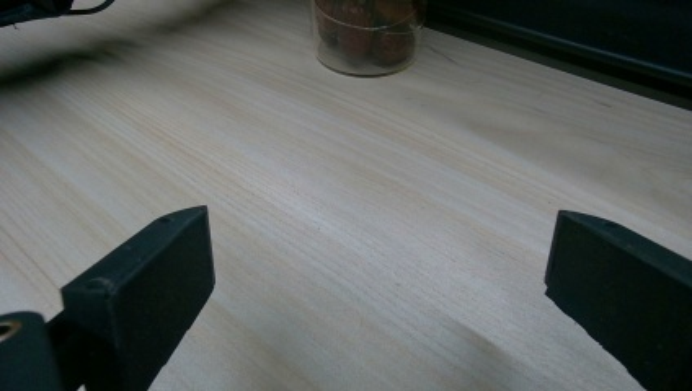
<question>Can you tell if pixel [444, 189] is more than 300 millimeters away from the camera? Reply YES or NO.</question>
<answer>NO</answer>
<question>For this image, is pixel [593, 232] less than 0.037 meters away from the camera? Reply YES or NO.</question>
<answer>NO</answer>
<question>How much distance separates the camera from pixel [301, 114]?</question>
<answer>Estimated at 18.2 centimeters.</answer>
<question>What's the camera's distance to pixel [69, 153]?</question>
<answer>16.5 centimeters.</answer>
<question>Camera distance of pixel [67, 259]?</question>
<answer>12.9 centimeters from the camera.</answer>
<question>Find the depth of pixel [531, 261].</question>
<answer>It's roughly 12.8 centimeters from the lens.</answer>
